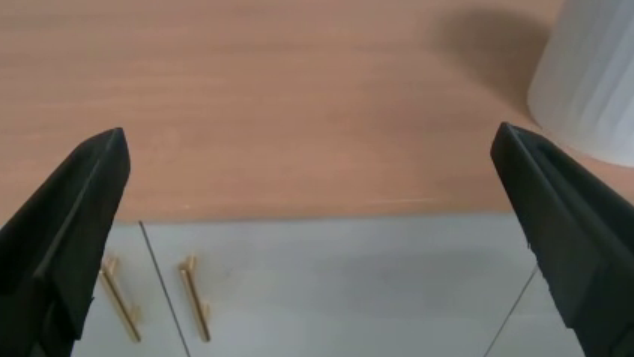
Q: Of pixel column 219, row 81 and pixel column 105, row 6, which one is farther from the camera?
A: pixel column 105, row 6
Q: Looking at this photo, what's the depth of pixel column 278, row 102?
A: 20.0 inches
Q: Not the pixel distance, the real one: how far is pixel column 466, row 30 from pixel column 219, row 81?
A: 12.4 inches
Q: Is pixel column 155, row 333 in excess of 10 inches from the lens? (Y/N)
A: Y
Q: Estimate the distance from the camera to pixel column 466, row 30.
A: 24.4 inches
Q: How far from the camera would you say pixel column 454, row 119 is?
A: 19.5 inches
Q: Pixel column 314, row 317 — depth?
A: 22.1 inches
